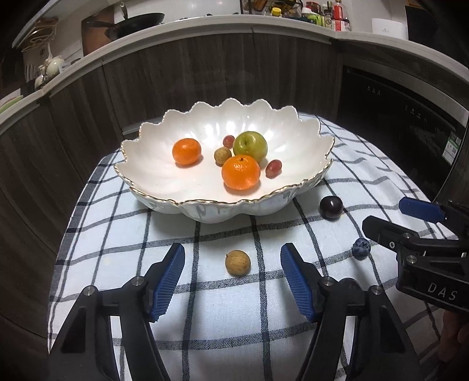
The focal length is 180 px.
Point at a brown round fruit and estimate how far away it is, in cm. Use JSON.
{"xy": [238, 263], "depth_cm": 14.3}
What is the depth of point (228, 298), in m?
0.136
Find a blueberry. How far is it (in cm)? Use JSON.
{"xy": [361, 248], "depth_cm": 14.1}
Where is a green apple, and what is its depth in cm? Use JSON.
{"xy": [250, 146], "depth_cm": 22.5}
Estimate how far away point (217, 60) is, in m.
0.516
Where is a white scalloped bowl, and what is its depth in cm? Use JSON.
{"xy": [210, 212], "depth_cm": 13.5}
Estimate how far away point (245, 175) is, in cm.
20.2
